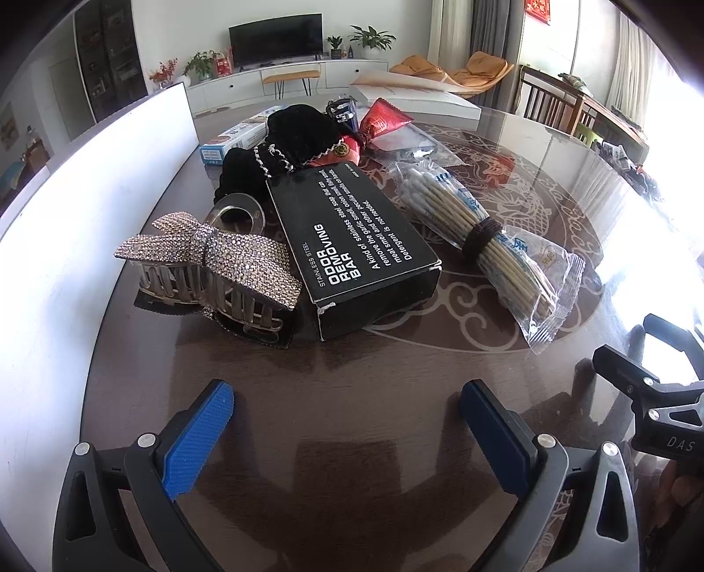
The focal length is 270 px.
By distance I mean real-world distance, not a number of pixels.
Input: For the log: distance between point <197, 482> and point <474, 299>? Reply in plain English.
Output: The real-world distance between point <197, 482> and point <474, 299> is approximately 170 mm.
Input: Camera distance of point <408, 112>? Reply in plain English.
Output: Seen from the camera, point <408, 112> lies at a depth of 334 mm.
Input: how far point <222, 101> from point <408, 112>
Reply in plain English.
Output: Point <222, 101> and point <408, 112> are 2639 mm apart.
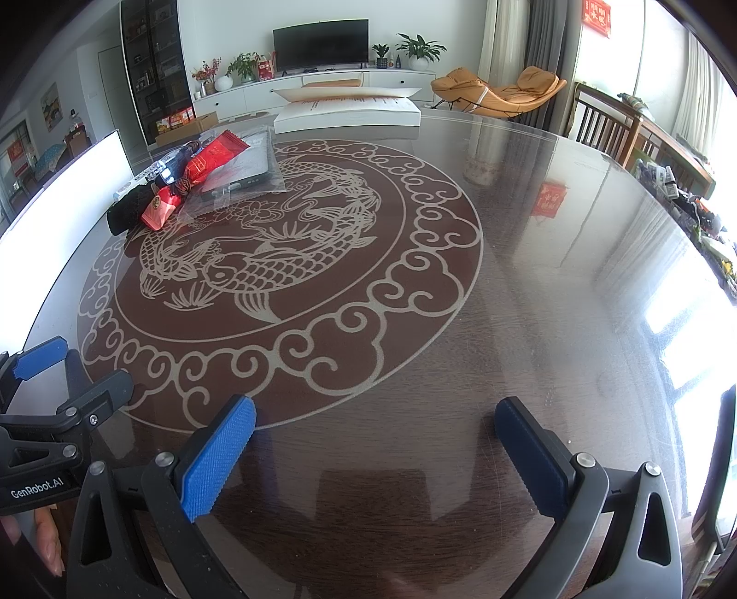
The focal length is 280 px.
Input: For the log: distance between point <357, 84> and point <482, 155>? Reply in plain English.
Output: The real-world distance between point <357, 84> and point <482, 155> is approximately 2245 mm.
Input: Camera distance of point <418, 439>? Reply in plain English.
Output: Seen from the camera, point <418, 439> lies at a depth of 107 mm.
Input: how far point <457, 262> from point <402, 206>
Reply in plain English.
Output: Point <457, 262> and point <402, 206> are 67 mm apart.
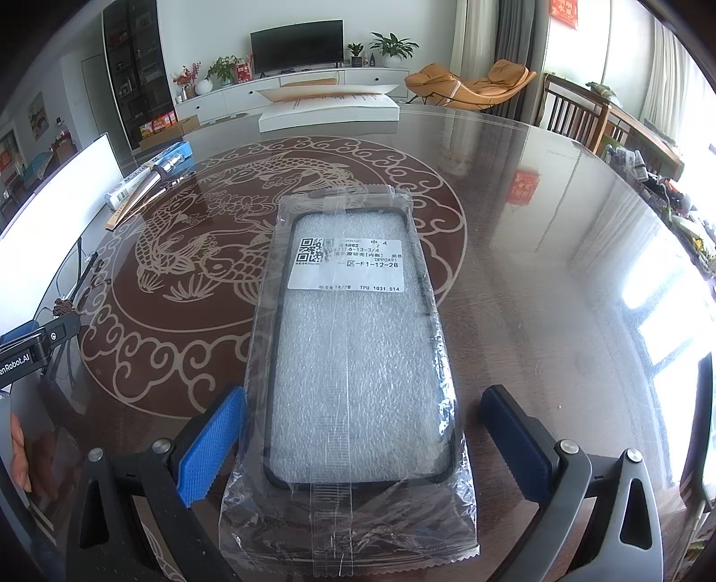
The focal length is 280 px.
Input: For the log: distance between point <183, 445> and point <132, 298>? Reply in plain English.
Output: The real-world distance between point <183, 445> and point <132, 298> is approximately 148 mm.
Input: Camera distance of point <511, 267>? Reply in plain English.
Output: Seen from the camera, point <511, 267> lies at a depth of 161 mm.
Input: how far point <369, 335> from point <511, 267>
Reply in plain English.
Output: Point <369, 335> and point <511, 267> are 111 mm apart.
